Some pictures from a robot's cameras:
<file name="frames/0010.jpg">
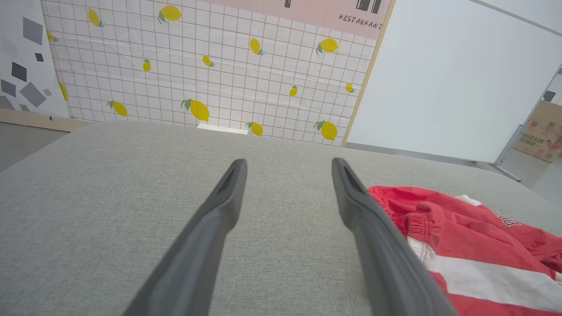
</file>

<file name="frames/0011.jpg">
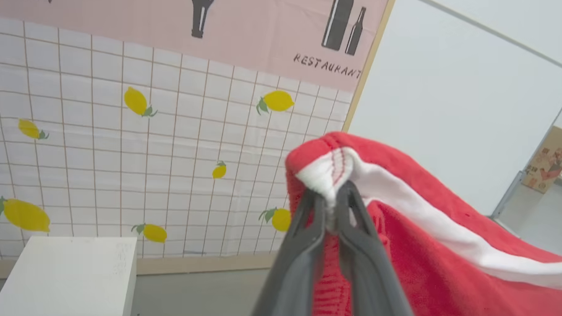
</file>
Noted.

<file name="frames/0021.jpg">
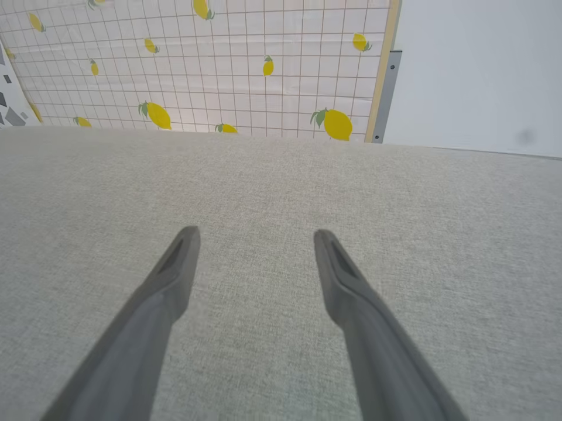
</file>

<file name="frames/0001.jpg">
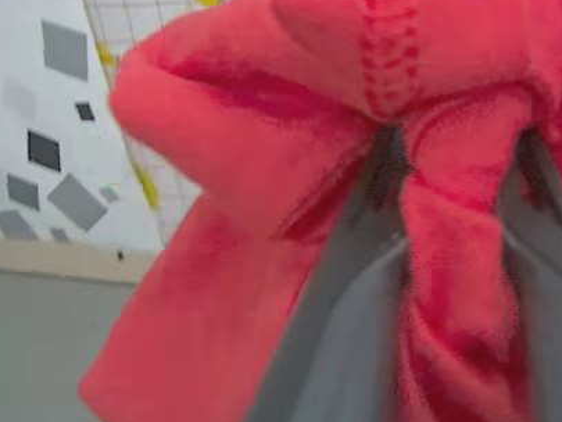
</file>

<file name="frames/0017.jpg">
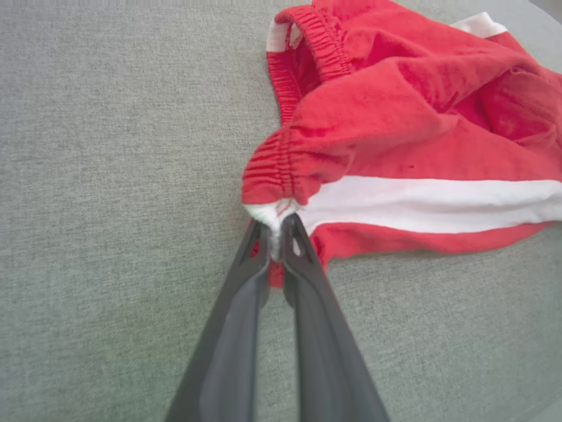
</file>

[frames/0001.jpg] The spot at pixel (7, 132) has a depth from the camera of 1152 mm.
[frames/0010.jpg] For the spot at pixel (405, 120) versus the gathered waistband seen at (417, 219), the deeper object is the spot at pixel (405, 120).
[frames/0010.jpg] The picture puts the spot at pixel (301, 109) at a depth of 938 mm.
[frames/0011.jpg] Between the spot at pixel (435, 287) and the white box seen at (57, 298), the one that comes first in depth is the spot at pixel (435, 287).
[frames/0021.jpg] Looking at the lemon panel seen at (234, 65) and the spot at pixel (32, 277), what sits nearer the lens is the spot at pixel (32, 277).
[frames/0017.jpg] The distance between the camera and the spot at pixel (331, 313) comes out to 67 mm.
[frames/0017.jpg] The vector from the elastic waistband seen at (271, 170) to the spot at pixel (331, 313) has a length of 49 mm.
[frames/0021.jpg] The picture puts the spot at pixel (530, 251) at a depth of 214 mm.
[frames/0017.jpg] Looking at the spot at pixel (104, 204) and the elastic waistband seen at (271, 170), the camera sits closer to the elastic waistband seen at (271, 170).
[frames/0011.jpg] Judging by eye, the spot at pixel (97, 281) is 660 mm from the camera.
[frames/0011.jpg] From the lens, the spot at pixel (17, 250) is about 723 mm away.
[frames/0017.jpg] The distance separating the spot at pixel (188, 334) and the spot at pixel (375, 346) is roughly 91 mm.
